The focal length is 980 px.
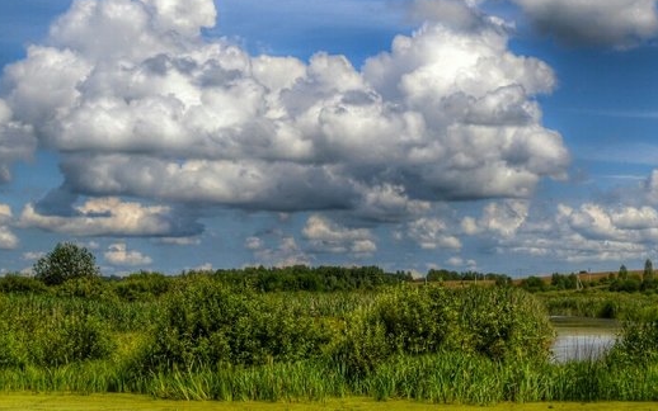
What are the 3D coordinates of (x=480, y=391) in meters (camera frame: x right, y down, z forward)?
(1.55, 1.91, 9.85)

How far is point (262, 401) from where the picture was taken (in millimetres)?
10226

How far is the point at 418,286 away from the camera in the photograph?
1191 centimetres

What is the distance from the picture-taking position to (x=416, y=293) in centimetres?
1168

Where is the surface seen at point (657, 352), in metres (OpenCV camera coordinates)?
(3.97, 1.77, 11.37)

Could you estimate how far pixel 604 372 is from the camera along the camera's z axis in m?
10.2

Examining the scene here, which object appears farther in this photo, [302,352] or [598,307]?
[598,307]

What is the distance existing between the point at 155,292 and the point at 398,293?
77.9ft

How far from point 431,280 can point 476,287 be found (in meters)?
0.77

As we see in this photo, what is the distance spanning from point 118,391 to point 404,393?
349 cm

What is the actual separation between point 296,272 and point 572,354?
18.1 metres

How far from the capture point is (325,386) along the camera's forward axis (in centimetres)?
1059

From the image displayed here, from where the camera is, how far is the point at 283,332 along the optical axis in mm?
11629

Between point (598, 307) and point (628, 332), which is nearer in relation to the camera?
point (628, 332)

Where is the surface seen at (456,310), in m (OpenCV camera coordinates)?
(1.54, 1.27, 11.70)

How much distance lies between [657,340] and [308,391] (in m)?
4.71

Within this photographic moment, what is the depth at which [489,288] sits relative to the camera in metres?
12.8

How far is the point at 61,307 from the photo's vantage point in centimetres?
2022

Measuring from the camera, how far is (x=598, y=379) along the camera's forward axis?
10.1 metres

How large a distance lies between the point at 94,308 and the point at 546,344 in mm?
11961
